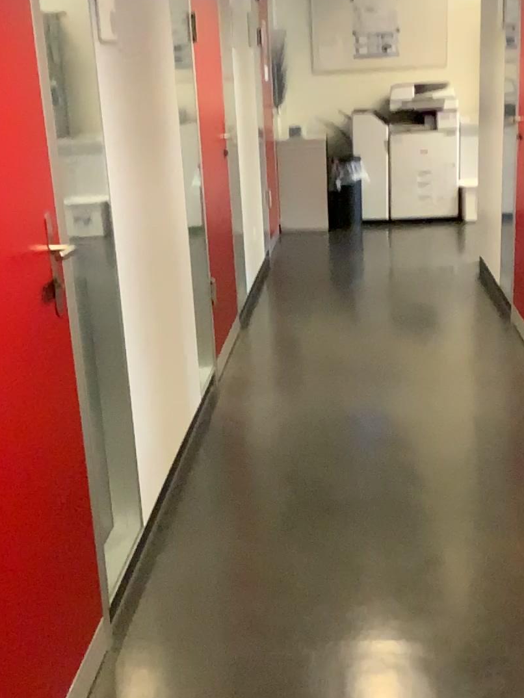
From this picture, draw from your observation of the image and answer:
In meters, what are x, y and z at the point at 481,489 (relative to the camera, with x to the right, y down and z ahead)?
(0.73, 0.47, 3.45)

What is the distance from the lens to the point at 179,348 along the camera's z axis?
3.98m

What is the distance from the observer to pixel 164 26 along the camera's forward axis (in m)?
3.88

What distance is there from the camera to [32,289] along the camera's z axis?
2.19 meters

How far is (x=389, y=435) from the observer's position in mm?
3980

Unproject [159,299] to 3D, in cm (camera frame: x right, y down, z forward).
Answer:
(-35, -17, 352)

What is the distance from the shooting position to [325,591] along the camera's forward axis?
113 inches

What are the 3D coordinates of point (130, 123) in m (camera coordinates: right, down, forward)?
(-0.40, -0.69, 3.20)

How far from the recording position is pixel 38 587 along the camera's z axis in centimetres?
215

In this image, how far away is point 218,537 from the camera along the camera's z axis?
3248 millimetres

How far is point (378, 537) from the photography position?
3.17m

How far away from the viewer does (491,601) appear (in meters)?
2.76
